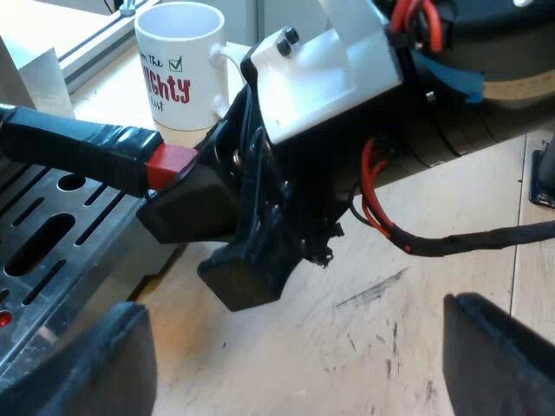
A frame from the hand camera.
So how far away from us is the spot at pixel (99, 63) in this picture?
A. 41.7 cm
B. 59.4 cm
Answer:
B
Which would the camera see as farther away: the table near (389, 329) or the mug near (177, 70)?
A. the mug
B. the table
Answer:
A
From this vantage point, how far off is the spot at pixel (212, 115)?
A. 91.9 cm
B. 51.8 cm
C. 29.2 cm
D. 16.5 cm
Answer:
B
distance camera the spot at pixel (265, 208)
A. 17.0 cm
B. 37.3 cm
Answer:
A
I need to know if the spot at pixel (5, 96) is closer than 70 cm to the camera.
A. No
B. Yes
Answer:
B
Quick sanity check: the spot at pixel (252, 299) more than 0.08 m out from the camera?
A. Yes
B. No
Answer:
A
